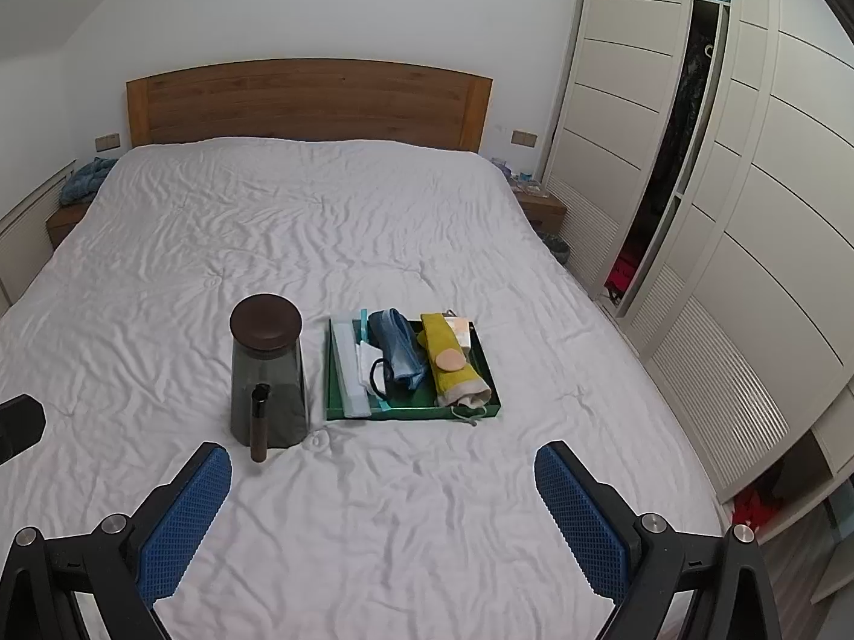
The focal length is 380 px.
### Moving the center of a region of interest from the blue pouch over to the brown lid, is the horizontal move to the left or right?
left

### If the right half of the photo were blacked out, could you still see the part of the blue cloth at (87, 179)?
yes

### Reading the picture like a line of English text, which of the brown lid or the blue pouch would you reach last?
the blue pouch

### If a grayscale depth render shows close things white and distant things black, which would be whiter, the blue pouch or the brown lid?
the brown lid

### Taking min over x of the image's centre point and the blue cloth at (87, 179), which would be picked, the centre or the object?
the object

